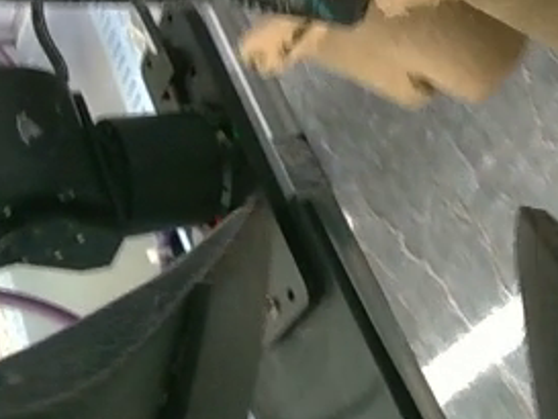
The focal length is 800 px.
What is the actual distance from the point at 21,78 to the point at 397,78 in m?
0.223

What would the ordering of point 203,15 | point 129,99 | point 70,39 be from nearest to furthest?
point 203,15 < point 129,99 < point 70,39

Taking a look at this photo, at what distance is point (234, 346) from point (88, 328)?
0.030 metres

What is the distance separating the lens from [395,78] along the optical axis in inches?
7.67

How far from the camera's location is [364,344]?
0.366 metres

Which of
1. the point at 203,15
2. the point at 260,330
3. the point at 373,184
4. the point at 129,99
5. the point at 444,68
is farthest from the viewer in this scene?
the point at 129,99

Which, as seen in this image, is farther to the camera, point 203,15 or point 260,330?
point 203,15

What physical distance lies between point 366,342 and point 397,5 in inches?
10.44

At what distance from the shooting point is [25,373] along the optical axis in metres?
0.083

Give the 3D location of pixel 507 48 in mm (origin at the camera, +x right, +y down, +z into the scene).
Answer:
(53, -37, 178)

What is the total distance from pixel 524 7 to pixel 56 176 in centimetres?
27.7

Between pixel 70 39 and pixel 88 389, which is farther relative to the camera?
pixel 70 39

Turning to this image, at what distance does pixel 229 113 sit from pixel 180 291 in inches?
12.69

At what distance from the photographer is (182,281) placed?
0.111m

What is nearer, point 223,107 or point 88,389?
point 88,389

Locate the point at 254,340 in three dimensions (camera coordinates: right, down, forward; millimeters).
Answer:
(-4, 22, 140)

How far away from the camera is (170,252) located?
51.8 cm

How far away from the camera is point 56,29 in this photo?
0.653 meters

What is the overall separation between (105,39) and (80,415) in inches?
20.82

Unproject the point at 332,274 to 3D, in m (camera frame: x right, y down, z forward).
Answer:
(0.025, 0.030, 0.378)

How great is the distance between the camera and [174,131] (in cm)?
40.7

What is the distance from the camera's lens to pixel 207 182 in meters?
0.410

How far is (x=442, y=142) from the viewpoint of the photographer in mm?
307
